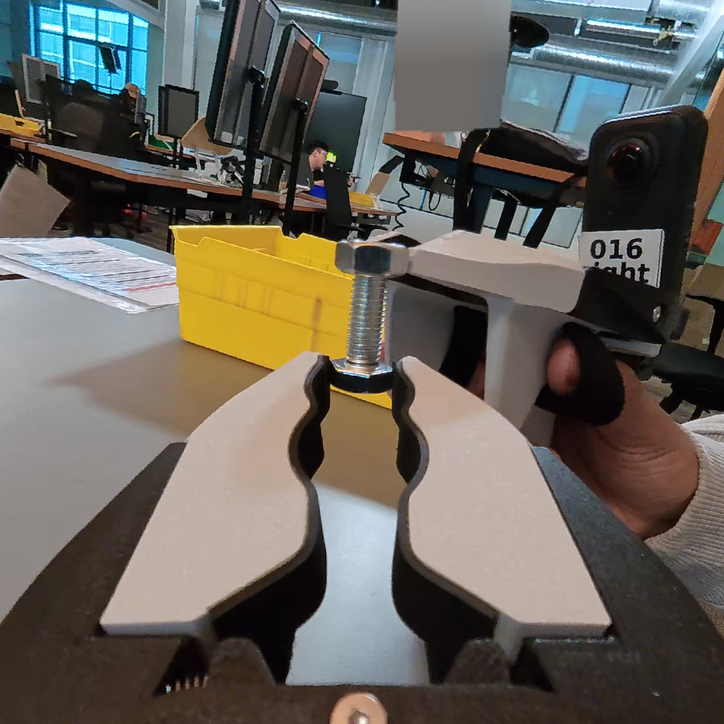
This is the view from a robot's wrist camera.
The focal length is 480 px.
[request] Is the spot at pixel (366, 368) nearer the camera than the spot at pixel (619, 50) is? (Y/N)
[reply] Y
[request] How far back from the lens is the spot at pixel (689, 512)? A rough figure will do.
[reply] 21 cm
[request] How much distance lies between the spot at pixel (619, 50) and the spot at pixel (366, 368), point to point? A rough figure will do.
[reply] 654 cm
